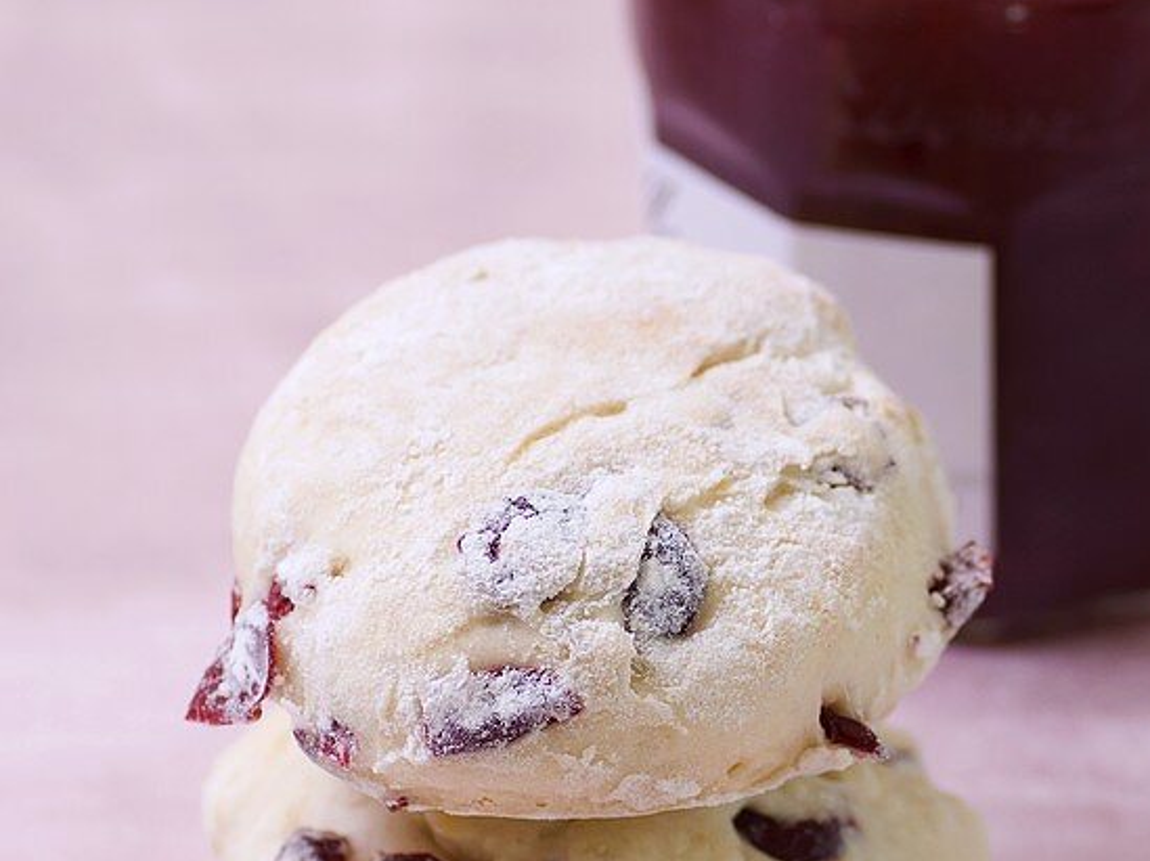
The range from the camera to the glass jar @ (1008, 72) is 44.1 cm.
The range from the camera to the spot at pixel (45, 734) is 46.2 cm.
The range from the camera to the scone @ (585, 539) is 37.4 cm.
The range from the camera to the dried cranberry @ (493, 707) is 36.9 cm.
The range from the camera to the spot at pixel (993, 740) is 46.9 cm.
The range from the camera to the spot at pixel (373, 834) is 39.7 cm.
